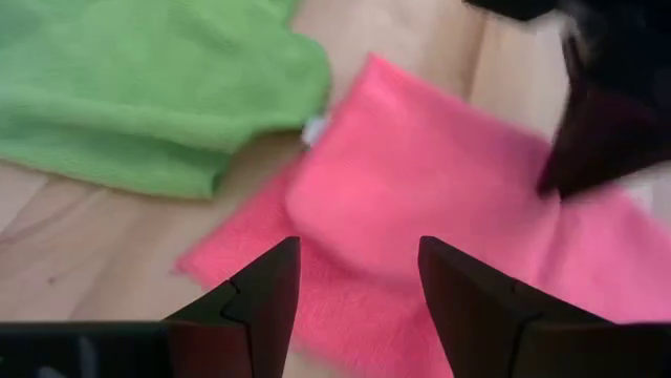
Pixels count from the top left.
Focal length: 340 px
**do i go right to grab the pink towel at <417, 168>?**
yes

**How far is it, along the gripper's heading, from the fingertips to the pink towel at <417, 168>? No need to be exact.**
9 cm along the approach axis.

